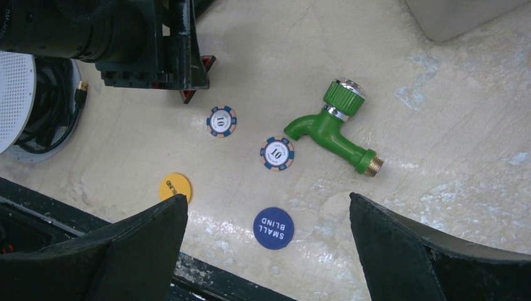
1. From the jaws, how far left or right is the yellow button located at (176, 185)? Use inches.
left 5
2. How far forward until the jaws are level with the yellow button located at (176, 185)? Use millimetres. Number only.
128
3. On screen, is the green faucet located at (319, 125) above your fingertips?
yes
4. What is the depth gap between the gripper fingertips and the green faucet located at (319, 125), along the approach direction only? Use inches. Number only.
5
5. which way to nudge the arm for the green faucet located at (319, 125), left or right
right
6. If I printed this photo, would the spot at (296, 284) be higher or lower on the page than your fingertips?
lower
